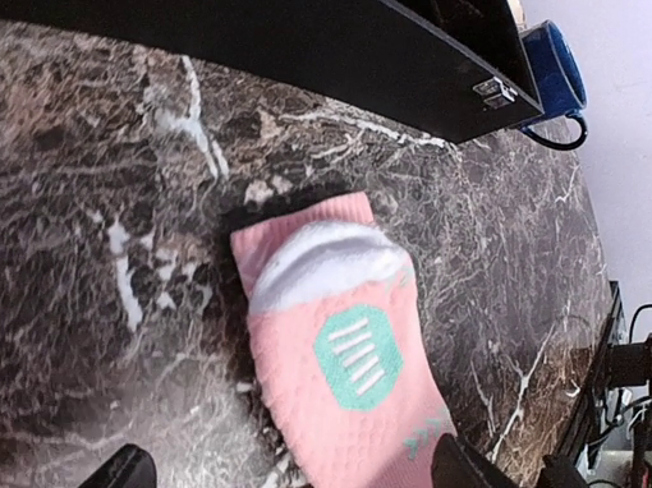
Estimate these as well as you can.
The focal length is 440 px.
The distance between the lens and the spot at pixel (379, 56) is 19.4cm.
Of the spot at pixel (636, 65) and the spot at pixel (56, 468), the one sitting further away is the spot at pixel (636, 65).
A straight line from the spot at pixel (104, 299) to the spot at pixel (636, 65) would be 78.1cm long.
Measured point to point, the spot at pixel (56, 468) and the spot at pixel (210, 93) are 16.3cm apart.
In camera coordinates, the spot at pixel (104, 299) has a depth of 13.9cm.
